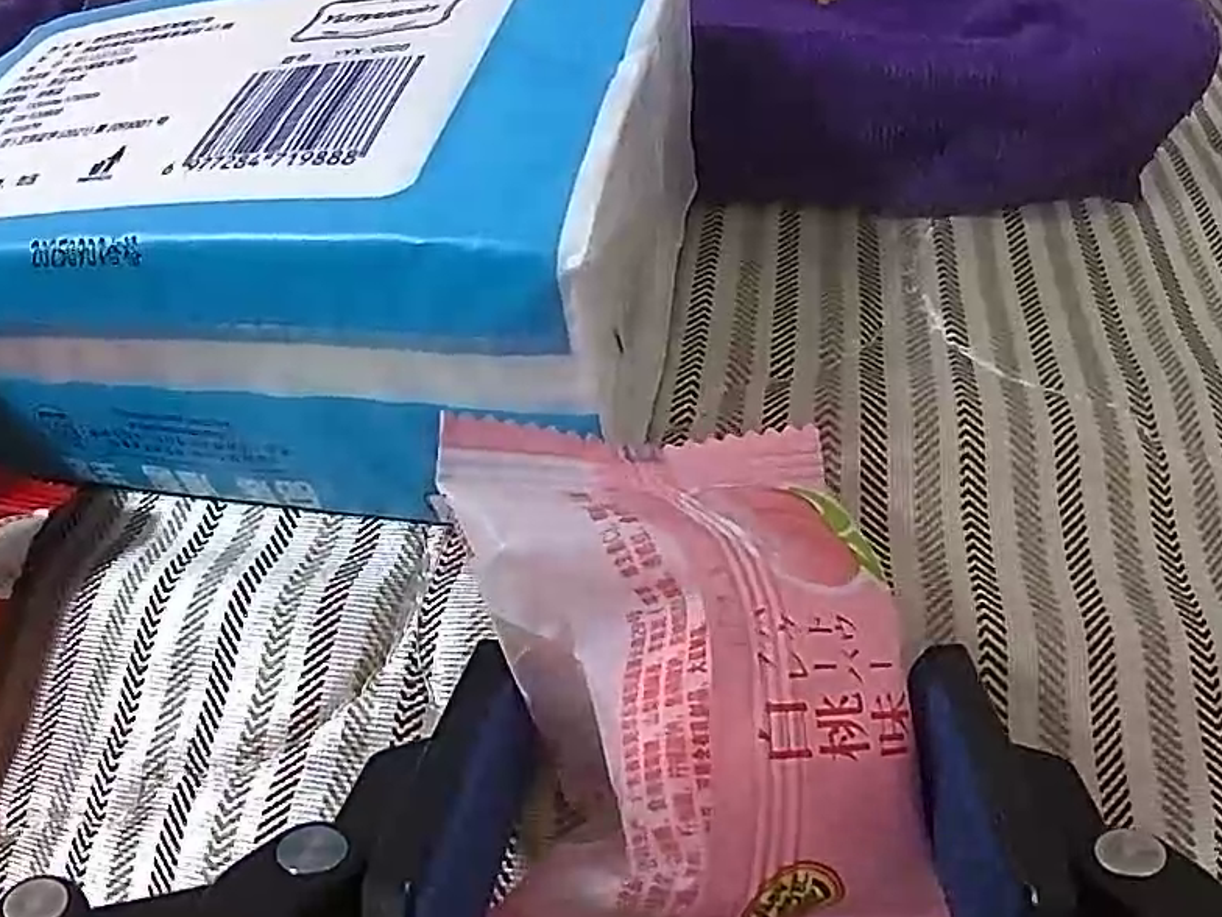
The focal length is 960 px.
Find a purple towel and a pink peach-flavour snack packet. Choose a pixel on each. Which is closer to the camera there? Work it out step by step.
Purple towel: at (957, 83), depth ~ 16.8 cm
Pink peach-flavour snack packet: at (699, 626), depth ~ 9.9 cm
Depths: 9.9 < 16.8
Closer: pink peach-flavour snack packet
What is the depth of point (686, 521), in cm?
10.8
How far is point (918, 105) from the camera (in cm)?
17.2
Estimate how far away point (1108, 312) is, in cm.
17.5
